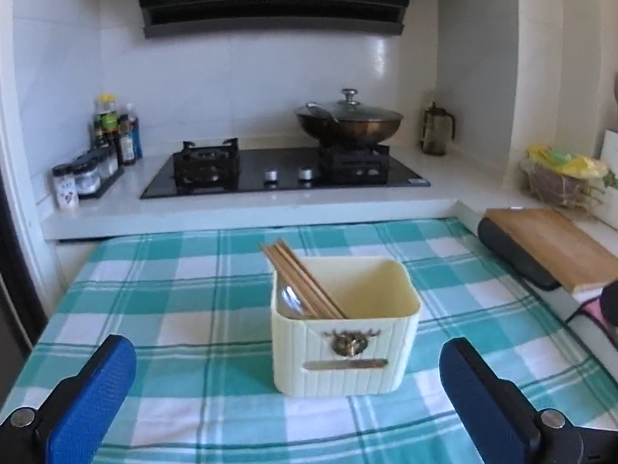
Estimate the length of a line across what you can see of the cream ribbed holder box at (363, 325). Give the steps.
Physical span ≈ 15.4 cm
Edges: (271, 327), (417, 325)
Apparent span = √((417 - 271)² + (327 - 325)²) = 146 px
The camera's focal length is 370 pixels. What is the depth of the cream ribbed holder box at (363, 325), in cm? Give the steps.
Distance = focal length · physical span / apparent span = 370 · 15.4 / 146 = 39.0 cm
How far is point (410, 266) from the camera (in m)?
0.674
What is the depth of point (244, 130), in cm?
128.3
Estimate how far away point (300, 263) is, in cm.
45.6
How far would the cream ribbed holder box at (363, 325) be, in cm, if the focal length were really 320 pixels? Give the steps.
Distance = focal length · physical span / apparent span = 320 · 15.4 / 146 = 33.8 cm
